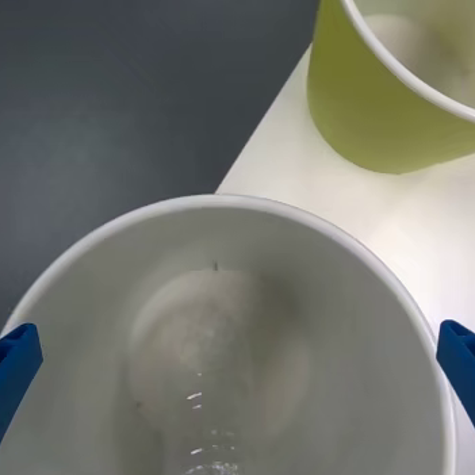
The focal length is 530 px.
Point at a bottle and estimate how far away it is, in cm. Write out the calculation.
Pixel: (205, 378)
Endpoints: (164, 445), (251, 444)
Span in pixels = √((251 − 164)² + (445 − 444)²) = 87 px
True span ≈ 7.0 cm
Depth = focal length × true span / span in pixels = 530 × 7.0 / 87 = 42.6 cm
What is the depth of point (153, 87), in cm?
127.8
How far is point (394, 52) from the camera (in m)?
0.512
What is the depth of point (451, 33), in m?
0.487
